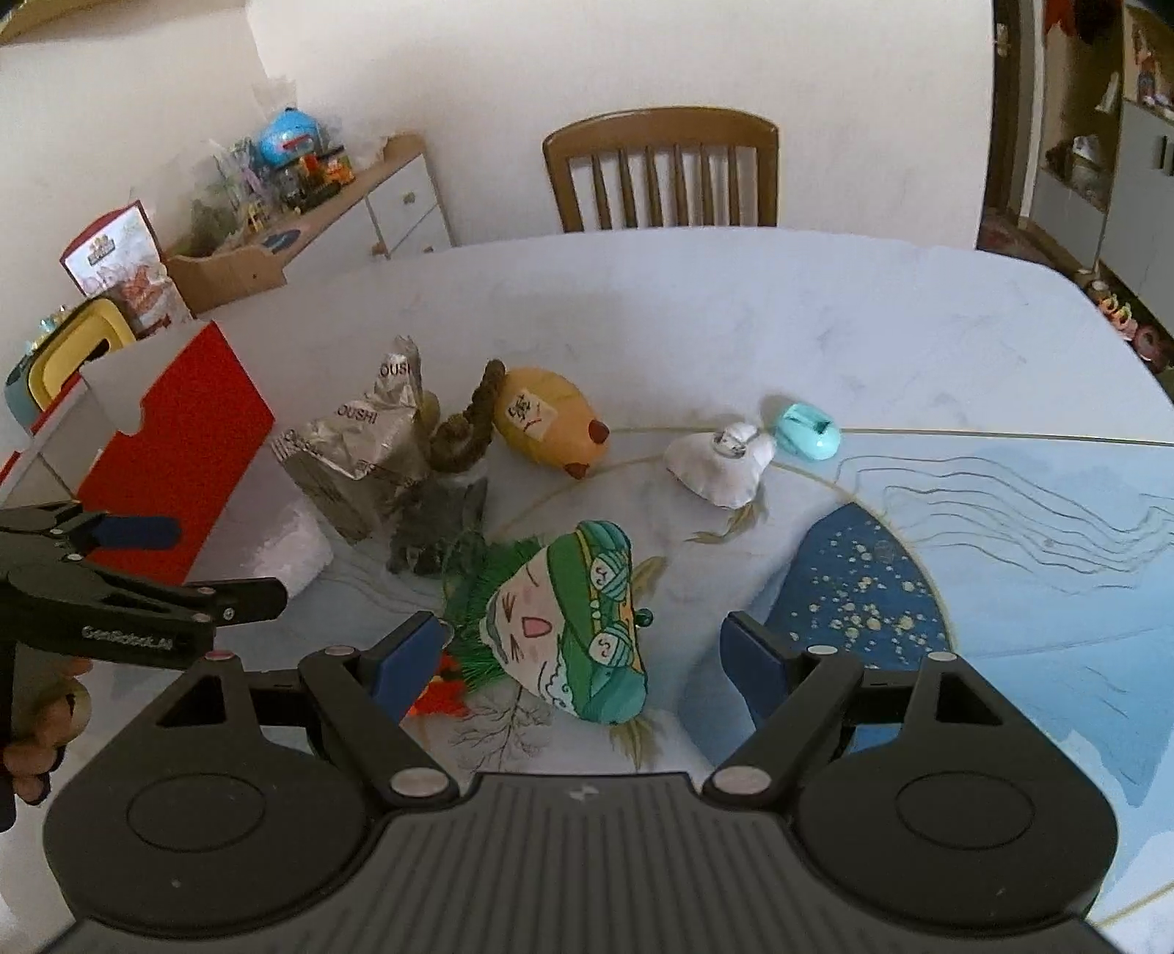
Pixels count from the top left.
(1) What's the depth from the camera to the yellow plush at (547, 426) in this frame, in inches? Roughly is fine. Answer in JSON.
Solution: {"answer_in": 11}
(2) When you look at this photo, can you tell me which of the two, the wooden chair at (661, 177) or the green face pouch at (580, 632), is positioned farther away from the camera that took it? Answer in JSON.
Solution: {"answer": "wooden chair"}
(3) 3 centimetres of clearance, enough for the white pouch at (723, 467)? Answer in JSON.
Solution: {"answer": false}
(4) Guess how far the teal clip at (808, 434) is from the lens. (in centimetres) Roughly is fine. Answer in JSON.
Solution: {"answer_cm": 27}
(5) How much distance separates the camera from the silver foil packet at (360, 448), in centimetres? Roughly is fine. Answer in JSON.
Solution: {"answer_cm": 25}
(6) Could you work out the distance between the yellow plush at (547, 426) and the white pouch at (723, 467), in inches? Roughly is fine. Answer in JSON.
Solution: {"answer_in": 4}
